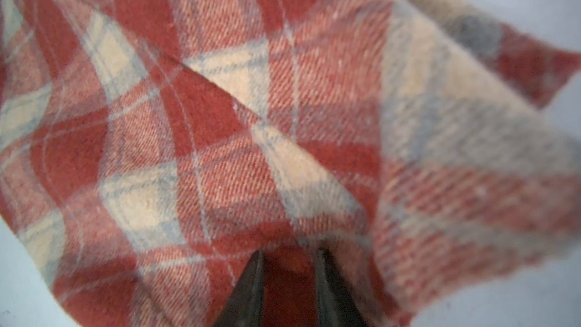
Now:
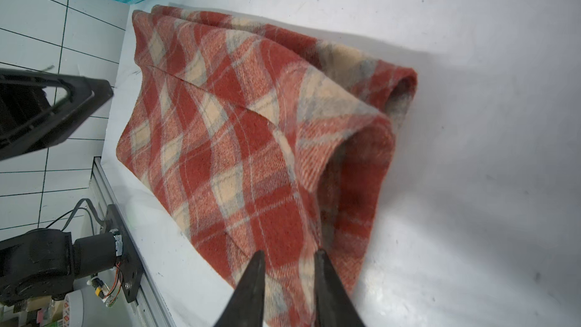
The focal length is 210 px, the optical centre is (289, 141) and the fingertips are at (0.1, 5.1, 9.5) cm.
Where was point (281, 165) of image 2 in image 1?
[266, 187]
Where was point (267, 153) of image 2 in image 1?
[231, 155]
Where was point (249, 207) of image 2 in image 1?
[200, 248]
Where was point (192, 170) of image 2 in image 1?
[59, 161]
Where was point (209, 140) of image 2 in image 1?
[107, 107]
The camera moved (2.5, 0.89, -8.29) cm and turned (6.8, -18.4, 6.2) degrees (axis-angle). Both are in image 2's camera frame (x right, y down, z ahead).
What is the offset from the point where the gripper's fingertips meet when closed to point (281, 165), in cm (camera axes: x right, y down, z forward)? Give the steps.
In image 1: (266, 187)
Lens distortion: small
Without the rotation = (266, 187) rotated by (-6.8, 18.4, -6.2) degrees = (341, 214)
Disparity in x = 341 − 281 = 60 px
Pixels from centre = 341 − 289 = 52 px
Depth = (focal length × move right − pixels from centre × move ahead) / disparity = (210 × 2.5 − 52 × (-8.29)) / 60 = (525 − (-431.08)) / 60 = 956.08 / 60 = 15.9 cm
Right of the camera = (x − centre x) × depth / focal length = (281 − 289) × 15.9 / 210 = -0.6 cm
Down from the camera = (y − centre y) × depth / focal length = (165 − 141) × 15.9 / 210 = 1.8 cm
Offset = (right, down, depth) − fingertips = (-0.6, 1.8, 15.9) − (0.1, 5.1, 9.5) = (-0.7, -3.3, 6.4) cm
Would closing now pinch that exact spot? no
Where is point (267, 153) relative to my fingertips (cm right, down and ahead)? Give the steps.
In image 1: (231, 155)
Lens distortion: small
Without the rotation = (231, 155) rotated by (-6.8, 18.4, -6.2) degrees = (303, 182)
Disparity in x = 303 − 267 = 36 px
Pixels from centre = 303 − 289 = 14 px
Depth = (focal length × move right − pixels from centre × move ahead) / disparity = (210 × 2.5 − 14 × (-8.29)) / 36 = (525 − (-116.06)) / 36 = 641.06 / 36 = 17.8 cm
Right of the camera = (x − centre x) × depth / focal length = (267 − 289) × 17.8 / 210 = -1.9 cm
Down from the camera = (y − centre y) × depth / focal length = (153 − 141) × 17.8 / 210 = 1.0 cm
Offset = (right, down, depth) − fingertips = (-1.9, 1.0, 17.8) − (0.1, 5.1, 9.5) = (-2.0, -4.1, 8.3) cm
Would closing now pinch that exact spot? no
